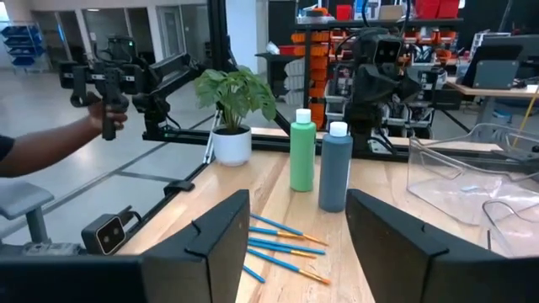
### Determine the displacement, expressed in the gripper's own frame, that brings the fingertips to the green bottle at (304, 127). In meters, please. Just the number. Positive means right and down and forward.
(0.051, 0.079, 0.399)

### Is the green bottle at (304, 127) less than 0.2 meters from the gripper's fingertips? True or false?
false

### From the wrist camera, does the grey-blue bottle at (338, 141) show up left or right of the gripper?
right

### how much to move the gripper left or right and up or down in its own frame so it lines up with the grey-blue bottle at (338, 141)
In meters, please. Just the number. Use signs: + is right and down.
(0.097, 0.082)

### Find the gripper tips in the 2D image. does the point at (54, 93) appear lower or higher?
higher

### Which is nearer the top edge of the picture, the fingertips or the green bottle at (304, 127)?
the green bottle at (304, 127)

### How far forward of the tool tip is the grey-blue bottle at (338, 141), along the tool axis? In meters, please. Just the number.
0.323

